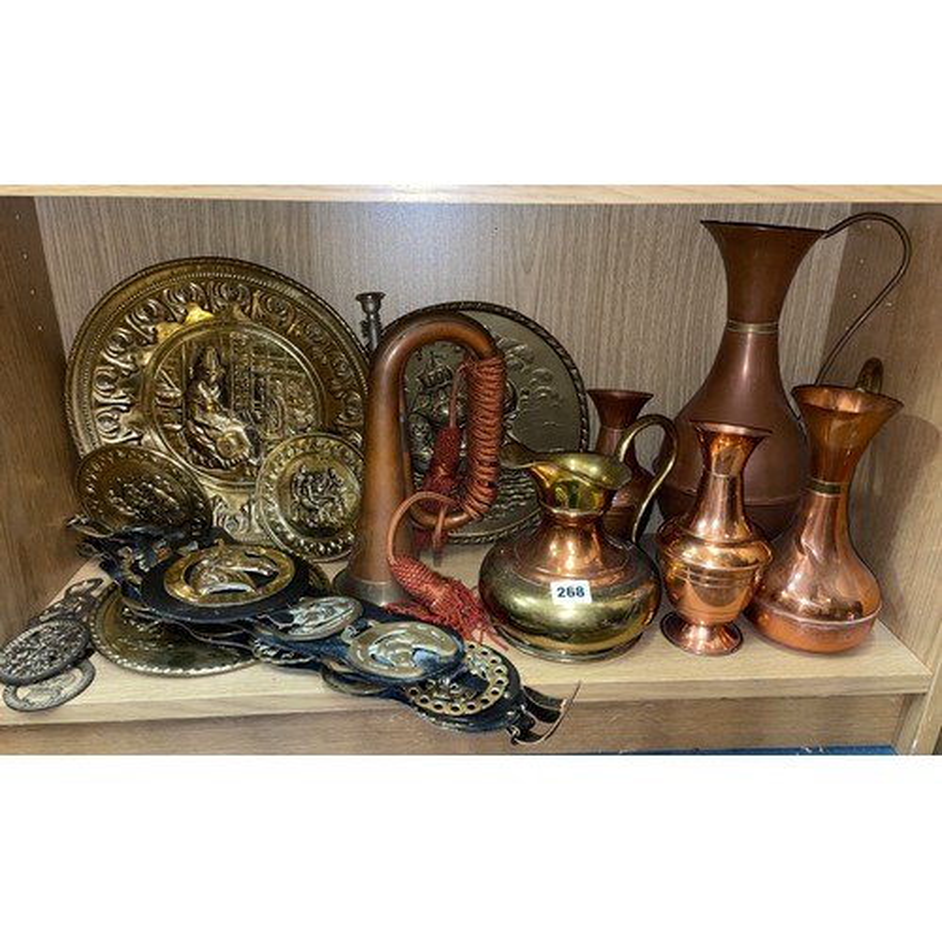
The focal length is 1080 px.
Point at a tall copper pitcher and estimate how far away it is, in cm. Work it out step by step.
Position in the image: (760, 368)
Edge pixels: (748, 515), (790, 228)
Size in pixels = √((790 - 748)² + (515 - 228)²) = 290 px
True size ≈ 30.8 cm
Distance = focal length · true size / size in pixels = 1080 · 30.8 / 290 = 114.7 cm
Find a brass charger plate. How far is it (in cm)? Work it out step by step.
Position in the image: (213, 373)
Edge pixels: (66, 366), (364, 385)
Size in pixels = √((364 - 66)² + (385 - 366)²) = 299 px
True size ≈ 33.4 cm
Distance = focal length · true size / size in pixels = 1080 · 33.4 / 299 = 120.6 cm
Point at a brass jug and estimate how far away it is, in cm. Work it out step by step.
Position in the image: (573, 558)
Edge pixels: (552, 658), (639, 419)
Size in pixels = √((639 - 552)² + (658 - 419)²) = 254 px
True size ≈ 25.6 cm
Distance = focal length · true size / size in pixels = 1080 · 25.6 / 254 = 108.9 cm
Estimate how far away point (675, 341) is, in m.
1.295
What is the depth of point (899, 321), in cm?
112.7
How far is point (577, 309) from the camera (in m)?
1.276
